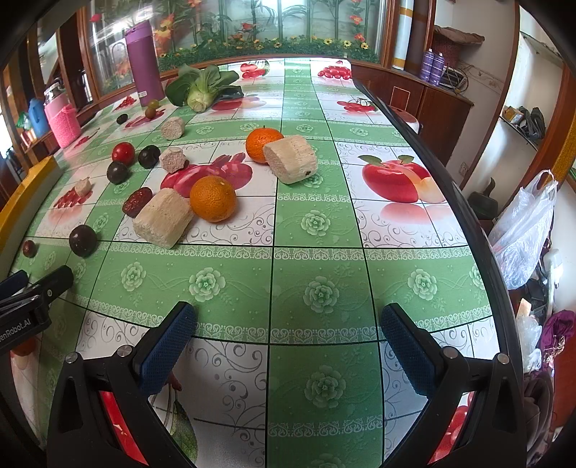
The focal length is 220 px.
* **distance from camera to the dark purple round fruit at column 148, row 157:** 18.5 cm.
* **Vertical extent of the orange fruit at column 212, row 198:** 2.7 cm.
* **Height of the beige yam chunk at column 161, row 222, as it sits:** 2.9 cm.
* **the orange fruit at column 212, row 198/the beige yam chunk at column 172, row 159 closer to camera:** The orange fruit.
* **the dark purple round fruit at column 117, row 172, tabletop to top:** 2.2 cm.
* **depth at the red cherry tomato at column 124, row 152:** 18.5 cm.
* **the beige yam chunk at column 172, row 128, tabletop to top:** 2.7 cm.
